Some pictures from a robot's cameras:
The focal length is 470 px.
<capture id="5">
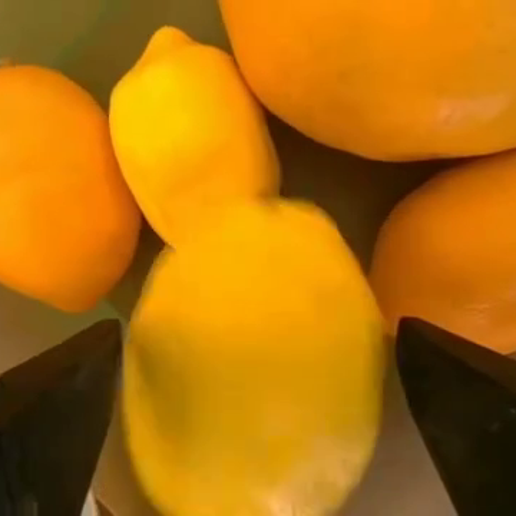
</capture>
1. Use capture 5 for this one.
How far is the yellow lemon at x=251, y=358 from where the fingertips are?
Roughly 13 mm.
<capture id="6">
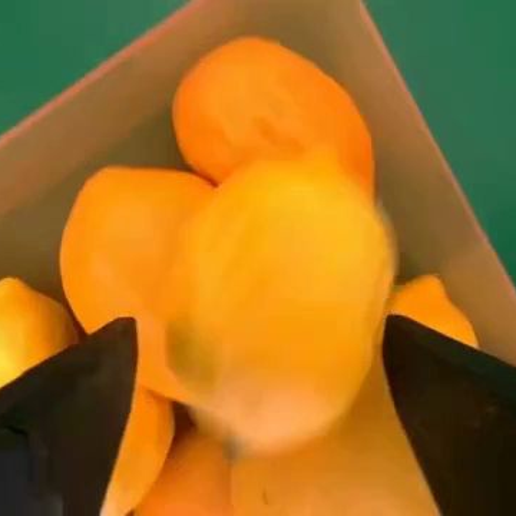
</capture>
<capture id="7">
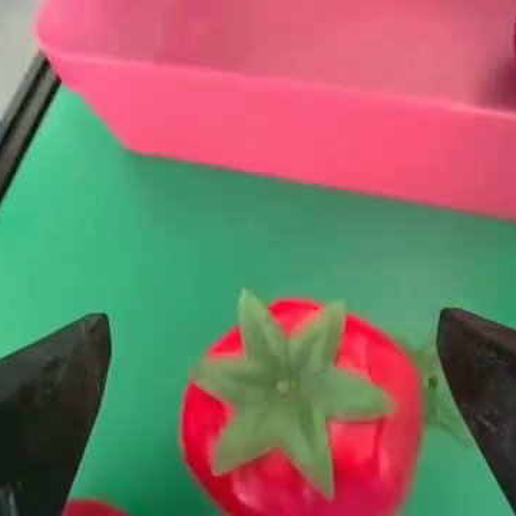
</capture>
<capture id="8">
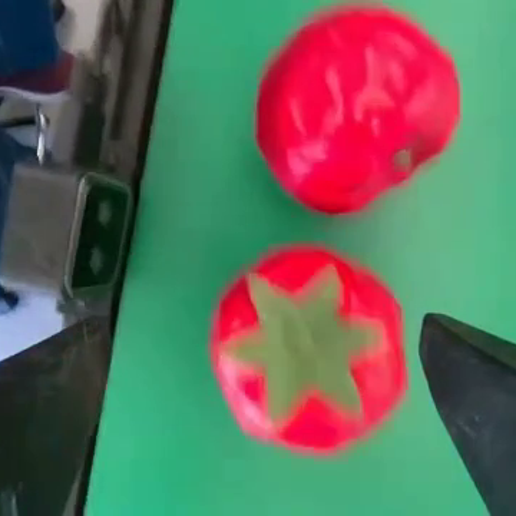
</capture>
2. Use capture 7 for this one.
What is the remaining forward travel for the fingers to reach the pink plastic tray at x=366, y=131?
Roughly 62 mm.
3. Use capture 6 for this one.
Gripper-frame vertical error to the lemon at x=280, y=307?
Up by 4 mm.
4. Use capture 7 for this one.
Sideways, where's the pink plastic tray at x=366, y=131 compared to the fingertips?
Right by 37 mm.
